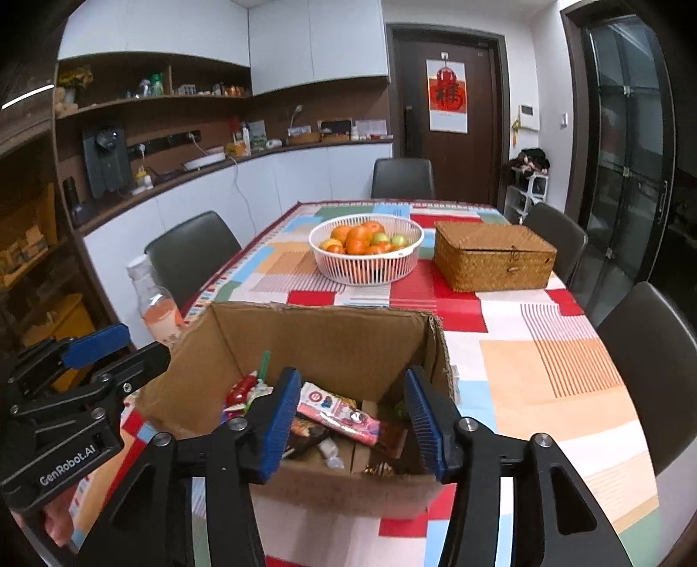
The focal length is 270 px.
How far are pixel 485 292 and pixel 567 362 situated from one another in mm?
221

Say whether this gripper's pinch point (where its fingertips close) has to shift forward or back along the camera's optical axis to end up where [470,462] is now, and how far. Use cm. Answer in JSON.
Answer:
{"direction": "back", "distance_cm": 6.9}

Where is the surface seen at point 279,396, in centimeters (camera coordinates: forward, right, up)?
(9.6, -2.8, -3.7)

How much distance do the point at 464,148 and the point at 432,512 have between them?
2.441 metres

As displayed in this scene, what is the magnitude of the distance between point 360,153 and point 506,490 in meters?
1.928

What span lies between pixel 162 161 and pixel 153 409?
5.532 feet

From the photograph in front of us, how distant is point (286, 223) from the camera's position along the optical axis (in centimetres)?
91.7

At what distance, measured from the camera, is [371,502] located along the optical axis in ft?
0.468

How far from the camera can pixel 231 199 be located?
1.361 meters

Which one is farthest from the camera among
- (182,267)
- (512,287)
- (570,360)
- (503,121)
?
(503,121)

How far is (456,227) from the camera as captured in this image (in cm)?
53.4

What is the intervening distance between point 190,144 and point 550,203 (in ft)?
8.582

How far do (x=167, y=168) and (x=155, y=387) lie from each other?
1.683 metres

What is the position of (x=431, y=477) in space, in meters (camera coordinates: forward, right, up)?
(0.109, 0.039, -0.088)

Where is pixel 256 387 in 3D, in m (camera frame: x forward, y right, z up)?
(0.293, -0.113, -0.102)

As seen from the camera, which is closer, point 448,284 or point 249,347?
point 249,347

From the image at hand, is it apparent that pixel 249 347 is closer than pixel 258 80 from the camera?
Yes

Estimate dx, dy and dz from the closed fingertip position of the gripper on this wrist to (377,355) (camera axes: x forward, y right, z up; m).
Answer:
(0.130, 0.024, -0.017)

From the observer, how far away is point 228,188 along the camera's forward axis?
1314mm

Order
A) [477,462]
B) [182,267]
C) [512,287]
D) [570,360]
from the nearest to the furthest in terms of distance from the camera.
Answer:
1. [477,462]
2. [570,360]
3. [512,287]
4. [182,267]

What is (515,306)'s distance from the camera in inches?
17.50

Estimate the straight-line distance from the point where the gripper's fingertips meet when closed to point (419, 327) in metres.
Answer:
0.119

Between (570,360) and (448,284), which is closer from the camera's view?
(570,360)

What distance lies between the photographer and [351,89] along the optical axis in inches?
63.56

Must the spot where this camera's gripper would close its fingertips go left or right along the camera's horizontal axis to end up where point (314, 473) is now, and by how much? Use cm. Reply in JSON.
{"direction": "left", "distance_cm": 2.1}

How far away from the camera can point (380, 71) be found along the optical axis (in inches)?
51.10

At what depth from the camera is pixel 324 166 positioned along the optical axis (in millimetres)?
1768
